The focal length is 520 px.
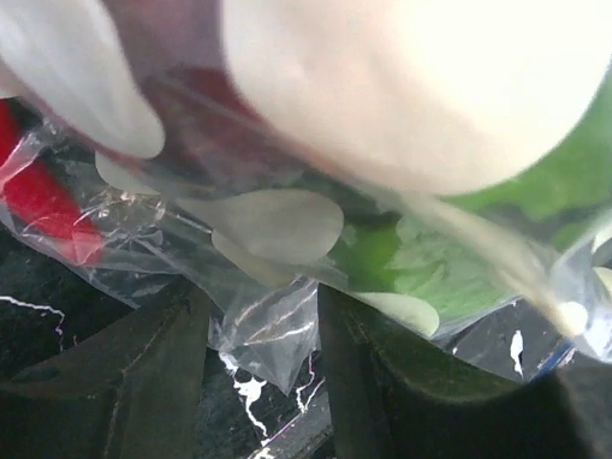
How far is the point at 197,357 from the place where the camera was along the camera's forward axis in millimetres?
123

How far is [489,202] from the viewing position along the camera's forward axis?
0.225 ft

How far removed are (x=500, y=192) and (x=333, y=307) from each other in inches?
2.14

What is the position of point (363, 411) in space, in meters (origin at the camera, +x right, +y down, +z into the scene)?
(0.009, 0.028, 0.080)

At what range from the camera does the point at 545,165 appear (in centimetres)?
6.5

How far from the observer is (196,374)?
4.83 inches

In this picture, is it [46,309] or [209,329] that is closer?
[46,309]

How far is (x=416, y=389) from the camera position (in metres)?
0.06

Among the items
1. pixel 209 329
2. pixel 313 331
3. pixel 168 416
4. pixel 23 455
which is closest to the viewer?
pixel 23 455

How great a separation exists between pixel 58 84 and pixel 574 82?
0.07 m

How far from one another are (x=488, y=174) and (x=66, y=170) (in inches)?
3.02

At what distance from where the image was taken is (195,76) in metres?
0.06

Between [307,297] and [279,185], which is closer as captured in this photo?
[279,185]

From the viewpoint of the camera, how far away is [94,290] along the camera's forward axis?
133mm

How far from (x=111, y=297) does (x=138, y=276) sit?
1.1 centimetres

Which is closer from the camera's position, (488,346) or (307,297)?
(307,297)

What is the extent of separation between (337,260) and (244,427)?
0.333 ft

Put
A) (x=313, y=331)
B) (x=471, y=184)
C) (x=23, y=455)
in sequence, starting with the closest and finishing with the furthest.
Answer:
(x=23, y=455), (x=471, y=184), (x=313, y=331)

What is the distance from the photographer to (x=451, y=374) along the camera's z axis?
75 millimetres

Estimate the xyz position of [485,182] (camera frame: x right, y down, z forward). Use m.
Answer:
(0.022, -0.006, 0.065)

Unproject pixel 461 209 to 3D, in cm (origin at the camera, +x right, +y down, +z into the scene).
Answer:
(2.0, -0.3, 7.0)

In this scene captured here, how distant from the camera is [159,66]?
0.200 ft
